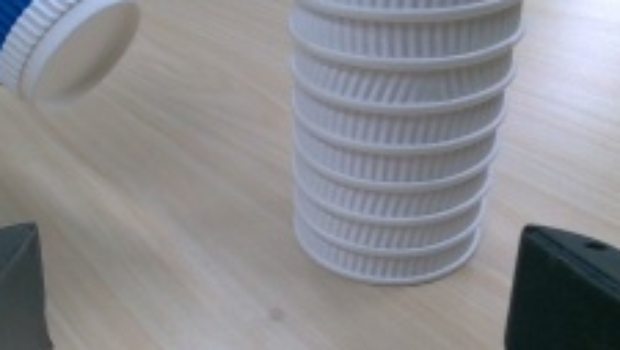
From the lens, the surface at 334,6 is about 185 millimeters away.
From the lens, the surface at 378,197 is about 216 millimeters away.
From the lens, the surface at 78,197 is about 287 millimeters away.
